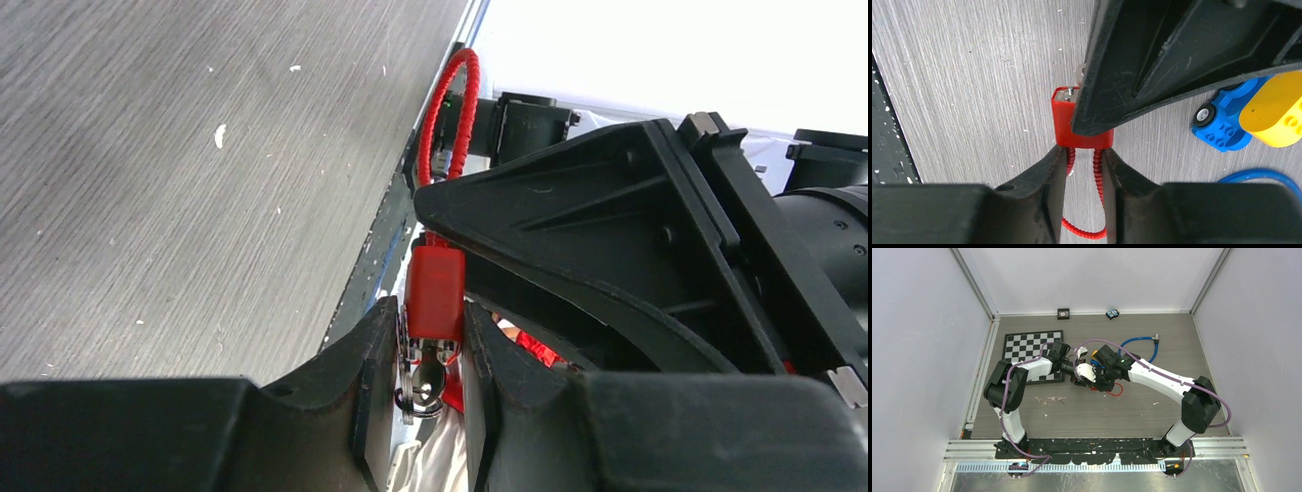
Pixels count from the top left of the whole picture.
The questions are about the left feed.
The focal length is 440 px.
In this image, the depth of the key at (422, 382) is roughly 12.9 centimeters.
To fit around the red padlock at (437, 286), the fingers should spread 1.7 centimeters.
